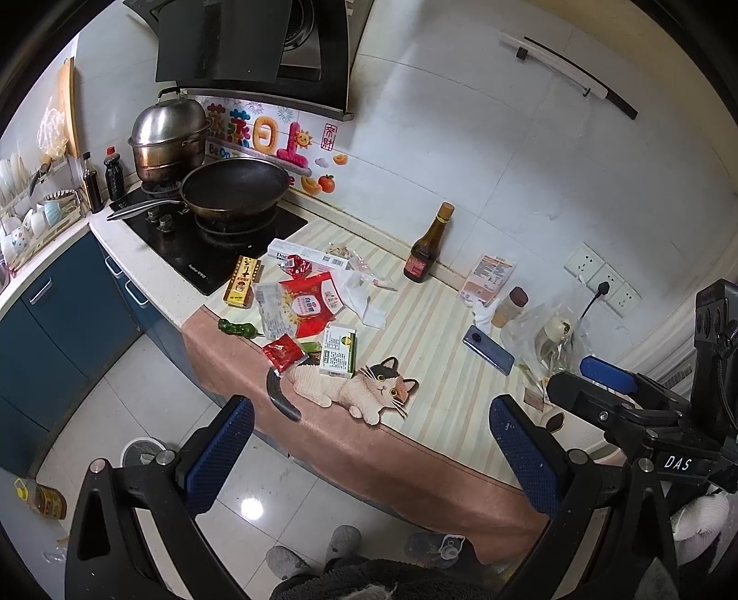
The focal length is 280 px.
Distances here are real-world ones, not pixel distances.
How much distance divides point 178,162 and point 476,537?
1.370 metres

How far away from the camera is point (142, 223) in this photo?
0.642m

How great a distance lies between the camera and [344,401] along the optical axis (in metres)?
0.511

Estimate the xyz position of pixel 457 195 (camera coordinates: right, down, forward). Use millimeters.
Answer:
(216, -290, 639)

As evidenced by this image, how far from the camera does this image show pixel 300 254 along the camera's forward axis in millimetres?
680

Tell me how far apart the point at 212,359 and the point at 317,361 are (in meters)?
0.216

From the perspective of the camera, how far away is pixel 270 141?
2.495 feet

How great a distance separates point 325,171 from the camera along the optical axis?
0.759 metres

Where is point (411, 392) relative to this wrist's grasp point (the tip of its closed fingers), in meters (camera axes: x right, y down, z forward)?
(0.082, 0.128, 0.429)

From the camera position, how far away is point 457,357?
2.130 ft

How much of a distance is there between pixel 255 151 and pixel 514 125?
808mm

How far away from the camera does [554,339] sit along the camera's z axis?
1.965 feet

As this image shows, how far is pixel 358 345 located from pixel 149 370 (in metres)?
1.206

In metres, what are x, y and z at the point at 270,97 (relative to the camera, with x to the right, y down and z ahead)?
(-0.269, -0.577, 0.561)

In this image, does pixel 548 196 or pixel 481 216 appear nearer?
pixel 548 196

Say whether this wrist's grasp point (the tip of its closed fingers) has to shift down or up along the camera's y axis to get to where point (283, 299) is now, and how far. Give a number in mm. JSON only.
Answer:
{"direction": "up", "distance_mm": 63}

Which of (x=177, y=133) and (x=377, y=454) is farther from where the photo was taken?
(x=177, y=133)

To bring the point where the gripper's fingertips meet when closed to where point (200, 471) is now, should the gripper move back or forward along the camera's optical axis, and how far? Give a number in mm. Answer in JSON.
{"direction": "back", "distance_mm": 63}

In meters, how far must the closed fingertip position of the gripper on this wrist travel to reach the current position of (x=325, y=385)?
0.413

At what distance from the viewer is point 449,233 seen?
717mm

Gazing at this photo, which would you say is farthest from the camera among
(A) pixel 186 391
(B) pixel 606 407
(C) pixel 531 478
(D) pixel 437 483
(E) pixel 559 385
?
(A) pixel 186 391

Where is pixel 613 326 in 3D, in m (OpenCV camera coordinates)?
(0.714, 0.041, 0.604)

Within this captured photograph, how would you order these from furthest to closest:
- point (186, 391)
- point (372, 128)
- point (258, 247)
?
point (186, 391)
point (258, 247)
point (372, 128)

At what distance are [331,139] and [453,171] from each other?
0.350 m

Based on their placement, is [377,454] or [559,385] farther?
[377,454]

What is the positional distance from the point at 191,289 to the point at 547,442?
2.266 ft

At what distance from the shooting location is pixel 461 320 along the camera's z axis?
2.404ft
